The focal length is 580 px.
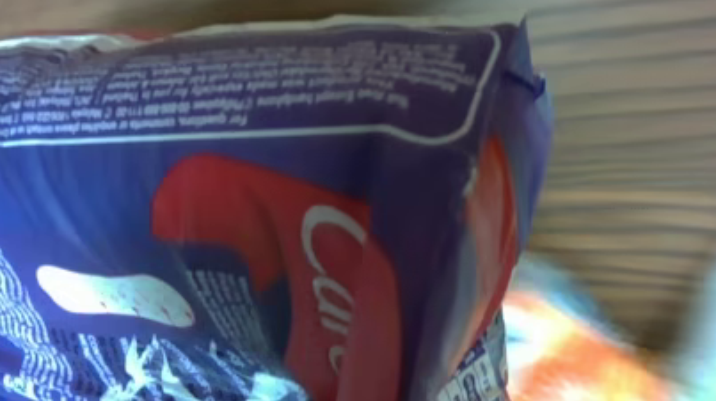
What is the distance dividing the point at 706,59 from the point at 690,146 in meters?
0.03

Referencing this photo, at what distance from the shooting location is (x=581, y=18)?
0.18 meters

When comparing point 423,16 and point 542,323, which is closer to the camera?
point 423,16

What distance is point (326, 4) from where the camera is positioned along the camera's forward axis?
0.18 m

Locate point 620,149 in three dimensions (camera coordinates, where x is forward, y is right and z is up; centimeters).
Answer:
(19.4, 8.9, 1.7)

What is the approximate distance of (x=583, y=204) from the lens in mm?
202

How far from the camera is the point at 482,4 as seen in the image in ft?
0.59

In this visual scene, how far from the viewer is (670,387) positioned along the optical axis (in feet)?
0.73

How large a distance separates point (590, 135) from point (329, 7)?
9.6cm

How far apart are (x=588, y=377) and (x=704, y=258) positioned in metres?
0.06

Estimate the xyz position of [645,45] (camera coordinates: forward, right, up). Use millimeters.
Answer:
(182, 91, 49)

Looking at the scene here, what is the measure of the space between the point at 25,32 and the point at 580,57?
0.588 ft

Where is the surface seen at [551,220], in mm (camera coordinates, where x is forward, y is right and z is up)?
(204, 69, -7)

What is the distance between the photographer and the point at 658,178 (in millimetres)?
197

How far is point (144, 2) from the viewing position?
0.18 meters

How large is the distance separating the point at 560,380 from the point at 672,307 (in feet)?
0.17

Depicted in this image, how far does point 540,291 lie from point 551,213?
0.03 meters

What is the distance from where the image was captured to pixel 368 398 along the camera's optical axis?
6.8 centimetres

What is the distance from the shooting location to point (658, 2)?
0.581 ft
